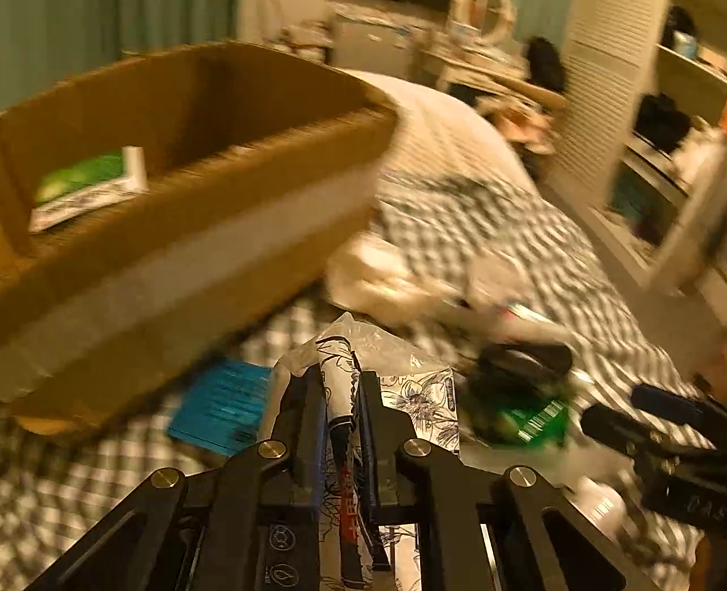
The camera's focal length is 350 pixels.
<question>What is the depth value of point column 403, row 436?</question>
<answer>89 mm.</answer>
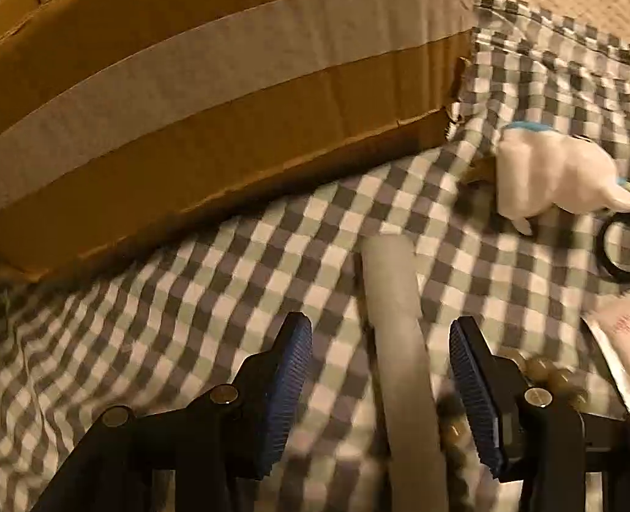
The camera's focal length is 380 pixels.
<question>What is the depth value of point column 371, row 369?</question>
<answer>145 mm.</answer>
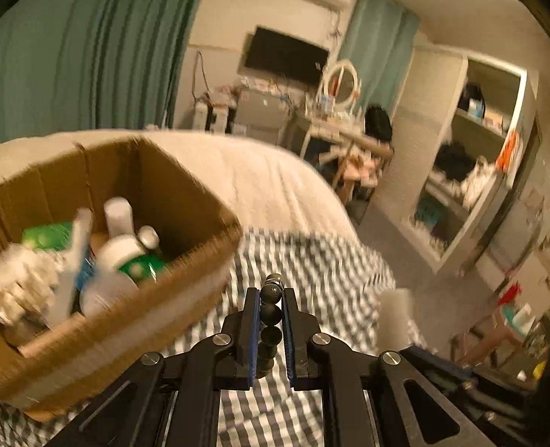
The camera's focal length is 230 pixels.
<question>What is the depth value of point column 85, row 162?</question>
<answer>218 mm.</answer>
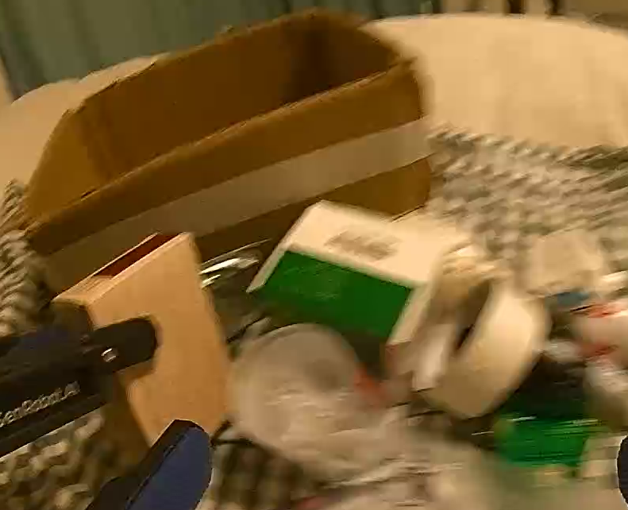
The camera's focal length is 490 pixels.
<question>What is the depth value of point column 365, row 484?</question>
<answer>197 mm.</answer>
